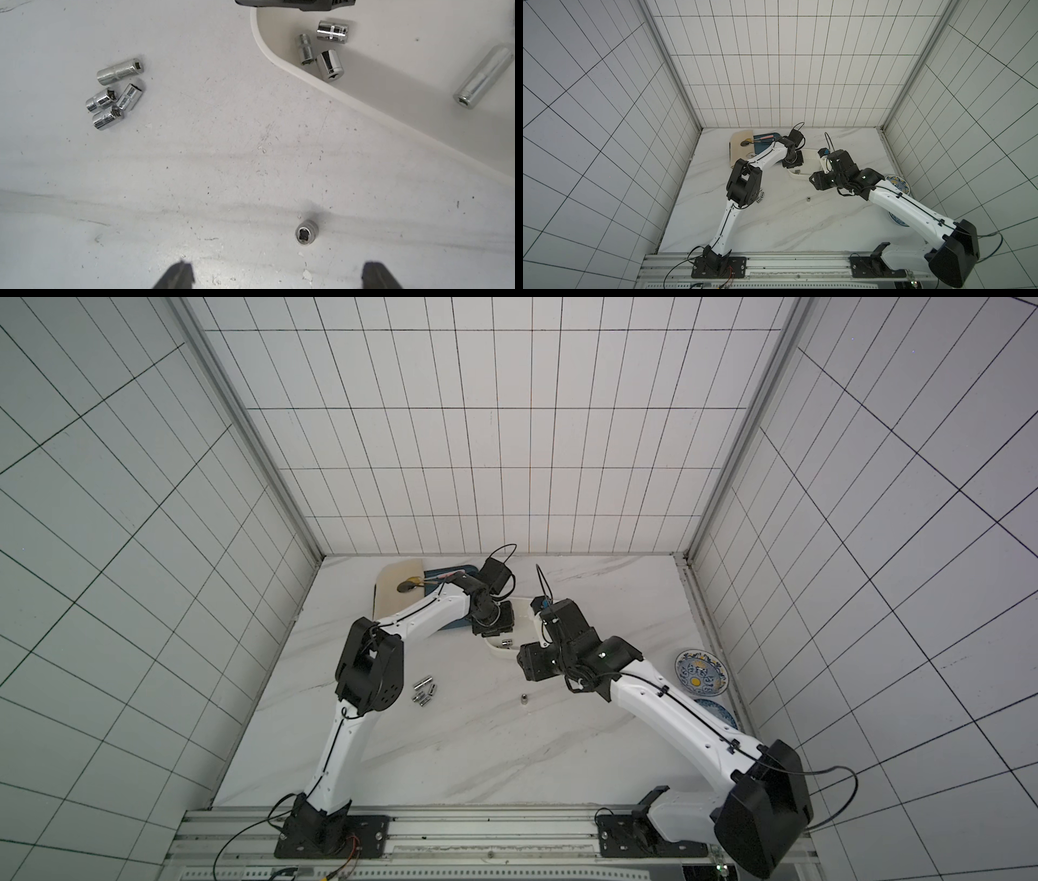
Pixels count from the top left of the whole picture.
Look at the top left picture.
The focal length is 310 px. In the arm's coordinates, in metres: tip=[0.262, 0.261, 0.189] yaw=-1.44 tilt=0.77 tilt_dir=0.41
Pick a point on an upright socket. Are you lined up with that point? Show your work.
Upright socket: at (307, 233)
Spot straight below the gripper: (334, 226)
Gap right in the image ≈ -0.019 m
Gap up in the image ≈ -0.004 m
Image right, in the arm's axes = (cos(yaw), sin(yaw)) = (cos(-1.44), sin(-1.44)) = (0.130, -0.991)
Image up, in the arm's axes = (-sin(yaw), cos(yaw)) = (0.991, 0.130)
Move = gap right × image right + gap up × image up = -0.019 × (0.130, -0.991) + (-0.004) × (0.991, 0.130) = (-0.006, 0.018) m
Target = tip + move = (0.262, 0.261) + (-0.006, 0.018) = (0.256, 0.279) m
Distance to move = √((-0.006)² + 0.018²) = 0.019 m
Lined up (within 0.02 m)? 0.019 < 0.02, so yes
